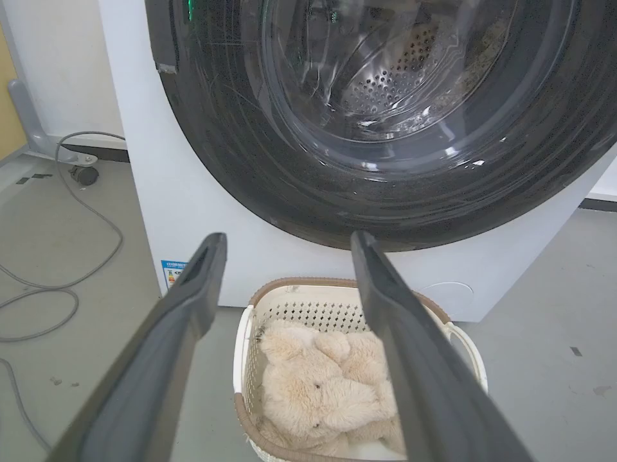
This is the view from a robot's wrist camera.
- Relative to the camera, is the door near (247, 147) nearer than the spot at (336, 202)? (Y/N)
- Y
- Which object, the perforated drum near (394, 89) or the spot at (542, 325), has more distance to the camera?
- the spot at (542, 325)
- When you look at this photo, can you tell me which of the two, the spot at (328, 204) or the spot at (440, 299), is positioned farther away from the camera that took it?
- the spot at (440, 299)
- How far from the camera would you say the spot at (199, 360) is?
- approximately 52.5 cm
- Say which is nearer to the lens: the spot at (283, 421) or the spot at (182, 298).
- the spot at (182, 298)
